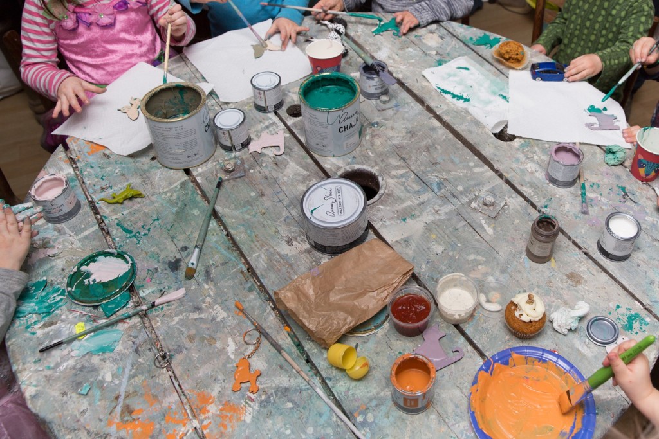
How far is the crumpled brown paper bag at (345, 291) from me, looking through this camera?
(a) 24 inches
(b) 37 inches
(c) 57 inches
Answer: (b) 37 inches
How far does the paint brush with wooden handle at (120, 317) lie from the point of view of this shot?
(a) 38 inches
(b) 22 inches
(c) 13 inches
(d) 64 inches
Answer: (a) 38 inches
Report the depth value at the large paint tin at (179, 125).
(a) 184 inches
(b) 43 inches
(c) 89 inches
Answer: (b) 43 inches
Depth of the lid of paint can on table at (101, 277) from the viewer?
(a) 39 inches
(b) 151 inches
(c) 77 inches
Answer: (a) 39 inches
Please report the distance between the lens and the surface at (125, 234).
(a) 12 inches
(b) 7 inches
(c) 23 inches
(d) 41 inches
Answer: (d) 41 inches
